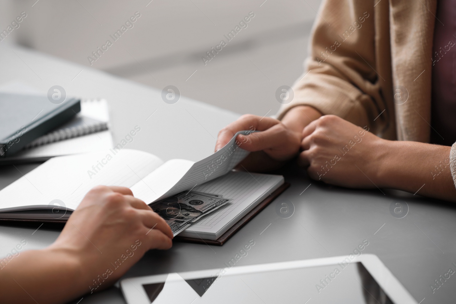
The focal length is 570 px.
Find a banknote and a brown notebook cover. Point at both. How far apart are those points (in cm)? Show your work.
Banknote: at (186, 208), depth ≈ 63.7 cm
Brown notebook cover: at (239, 222), depth ≈ 62.6 cm
Gap across the image ≈ 6.0 cm
Depth gap = 63.7 - 62.6 = 1.1 cm
Distance = sqrt(gap across the image^2 + depth gap^2) = sqrt(6.0^2 + 1.1^2) = 6.1 cm
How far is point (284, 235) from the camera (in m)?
0.611
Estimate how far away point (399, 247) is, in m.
0.584
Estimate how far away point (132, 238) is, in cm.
55.3
